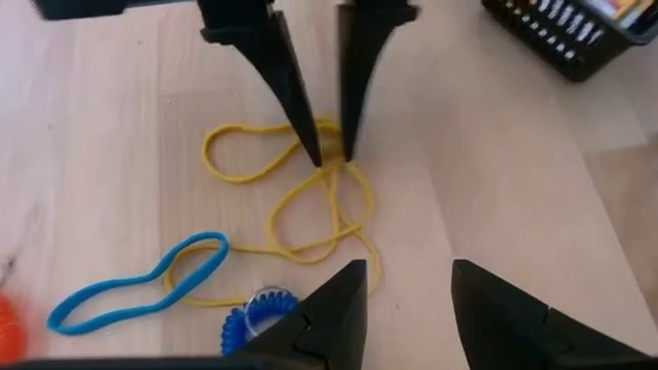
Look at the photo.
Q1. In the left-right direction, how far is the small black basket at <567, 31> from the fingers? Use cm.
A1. 9.7 cm right or so.

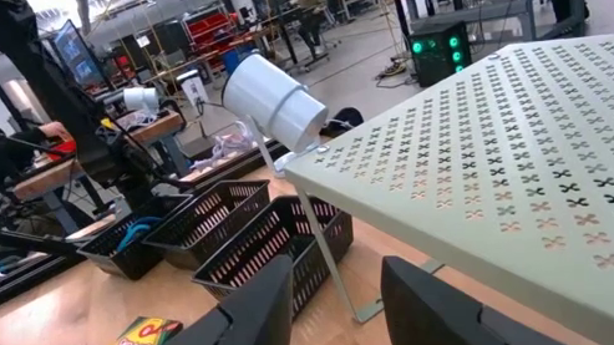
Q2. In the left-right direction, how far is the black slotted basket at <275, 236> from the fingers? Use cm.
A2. 4.4 cm left or so.

